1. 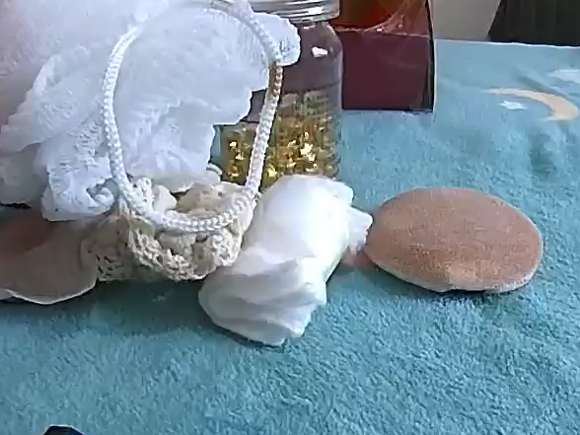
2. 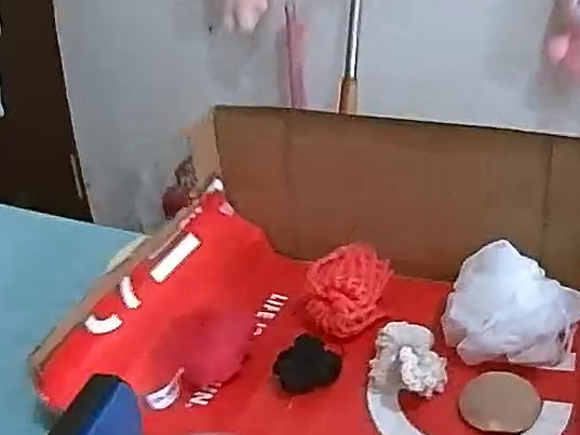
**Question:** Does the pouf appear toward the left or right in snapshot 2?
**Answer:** right

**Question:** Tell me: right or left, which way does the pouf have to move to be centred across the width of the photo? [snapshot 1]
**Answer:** right

